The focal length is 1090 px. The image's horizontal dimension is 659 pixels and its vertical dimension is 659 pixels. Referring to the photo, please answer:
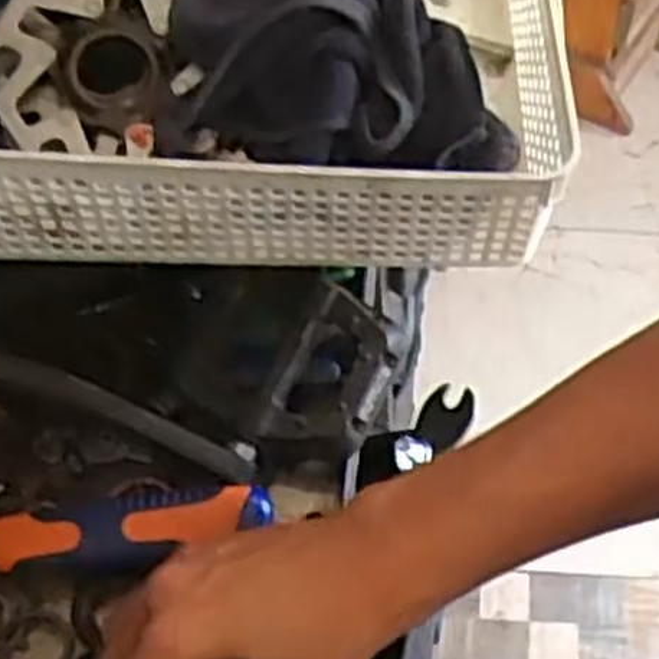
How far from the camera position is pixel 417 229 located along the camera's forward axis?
53.0 cm

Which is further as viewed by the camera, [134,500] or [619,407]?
[134,500]

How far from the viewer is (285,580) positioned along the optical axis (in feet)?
1.370

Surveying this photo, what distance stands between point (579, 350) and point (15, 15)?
1.218m

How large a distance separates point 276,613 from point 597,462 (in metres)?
0.135

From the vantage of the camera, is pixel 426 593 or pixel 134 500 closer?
pixel 426 593

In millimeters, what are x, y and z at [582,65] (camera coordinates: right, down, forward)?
(416, -432, 1795)

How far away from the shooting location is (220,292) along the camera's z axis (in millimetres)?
647

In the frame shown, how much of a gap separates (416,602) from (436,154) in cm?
24.7

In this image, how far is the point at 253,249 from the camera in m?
0.547

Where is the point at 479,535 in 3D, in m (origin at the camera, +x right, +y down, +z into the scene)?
(0.058, 0.080, 0.415)

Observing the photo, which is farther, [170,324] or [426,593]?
[170,324]

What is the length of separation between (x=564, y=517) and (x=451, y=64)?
0.255 meters

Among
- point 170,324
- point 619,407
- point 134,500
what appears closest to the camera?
point 619,407

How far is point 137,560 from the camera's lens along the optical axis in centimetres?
55.3

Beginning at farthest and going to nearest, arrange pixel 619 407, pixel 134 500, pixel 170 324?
pixel 170 324 → pixel 134 500 → pixel 619 407

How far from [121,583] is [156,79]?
0.257 m

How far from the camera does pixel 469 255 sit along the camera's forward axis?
550 mm

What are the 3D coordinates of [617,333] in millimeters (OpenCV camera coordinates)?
(441, 5, 1639)

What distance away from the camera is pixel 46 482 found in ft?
1.936

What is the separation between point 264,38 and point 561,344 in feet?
3.955

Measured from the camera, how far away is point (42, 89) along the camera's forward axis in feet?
1.852

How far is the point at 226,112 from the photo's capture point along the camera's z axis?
21.41 inches
